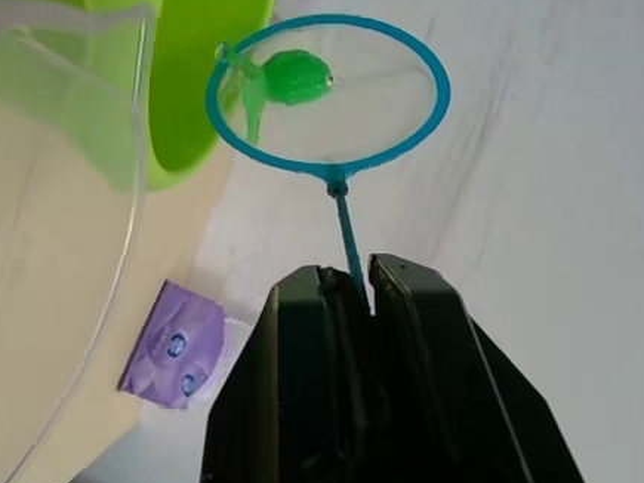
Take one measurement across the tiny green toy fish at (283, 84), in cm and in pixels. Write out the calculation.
Physical size ≈ 2.9 cm
Edge pixels: (242, 95), (330, 72)
Apparent size = √((330 - 242)² + (95 - 72)²) = 91 px
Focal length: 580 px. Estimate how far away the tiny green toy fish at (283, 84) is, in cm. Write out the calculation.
Distance = focal length × physical size / apparent size = 580 × 2.9 / 91 = 18.5 cm
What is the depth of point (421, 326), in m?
0.068
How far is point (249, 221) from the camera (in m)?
0.677
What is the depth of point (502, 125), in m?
0.602
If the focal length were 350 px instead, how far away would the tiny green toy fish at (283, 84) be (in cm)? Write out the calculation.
Distance = focal length × physical size / apparent size = 350 × 2.9 / 91 = 11.2 cm
